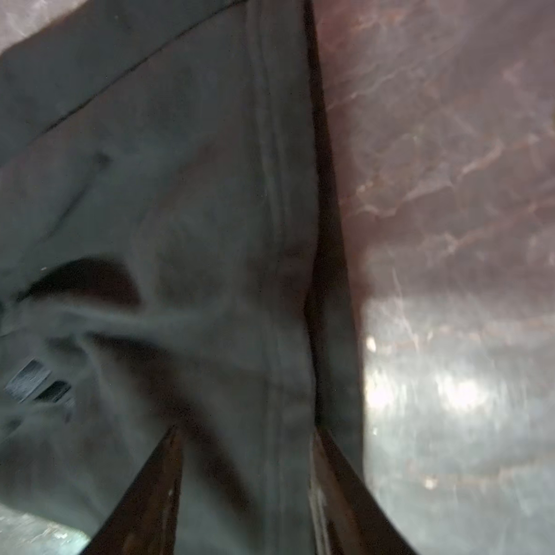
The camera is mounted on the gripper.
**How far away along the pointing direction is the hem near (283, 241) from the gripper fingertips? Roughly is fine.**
roughly 65 millimetres

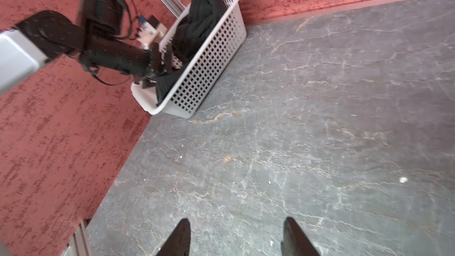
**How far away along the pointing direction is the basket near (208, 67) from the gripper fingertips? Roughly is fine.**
roughly 432 millimetres

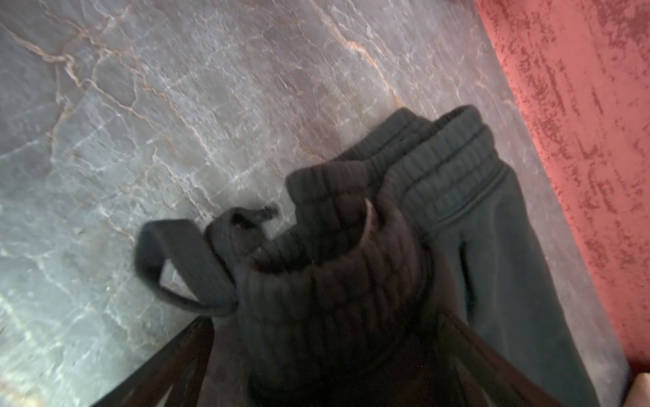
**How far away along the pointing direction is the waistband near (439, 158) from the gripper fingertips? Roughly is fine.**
roughly 65 millimetres

